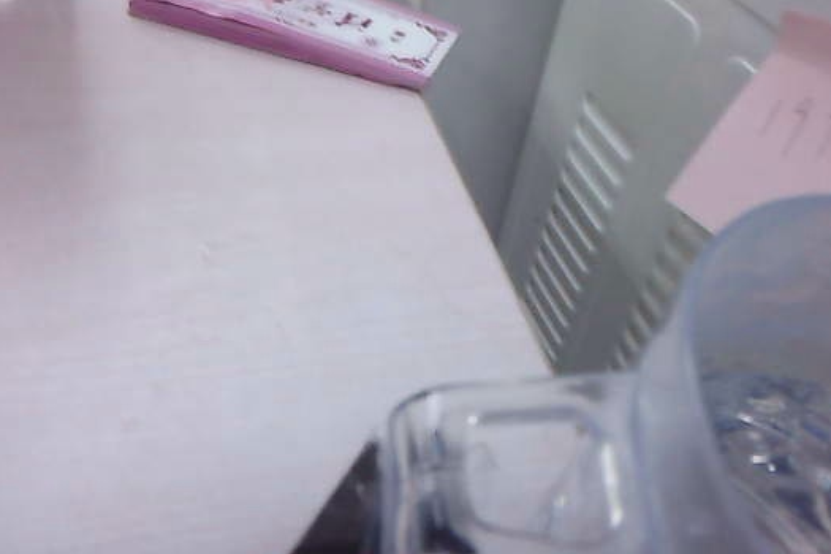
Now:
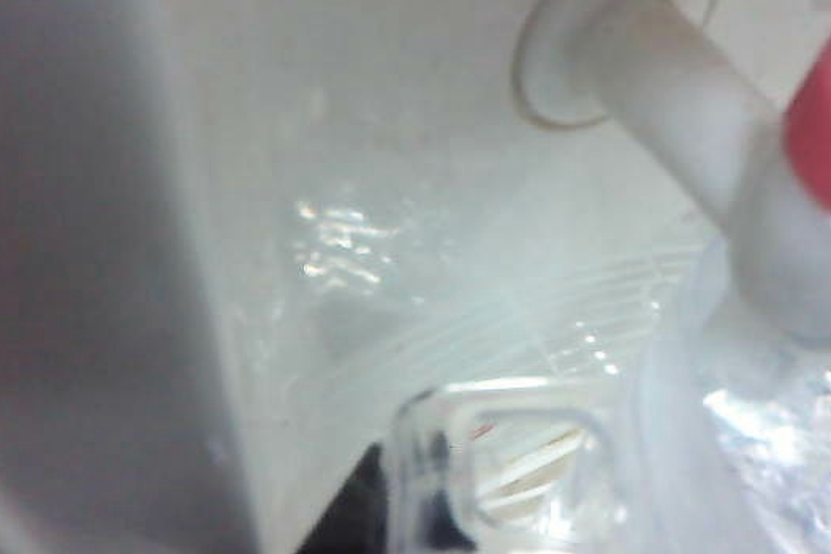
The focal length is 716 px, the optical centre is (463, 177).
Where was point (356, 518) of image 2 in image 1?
on the gripper
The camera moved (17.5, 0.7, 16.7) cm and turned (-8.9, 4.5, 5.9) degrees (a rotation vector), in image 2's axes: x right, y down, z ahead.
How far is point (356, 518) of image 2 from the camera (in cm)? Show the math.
Match in image 1: it moves with the camera, so can't triangulate
Depth by eye ~ 8.2 cm
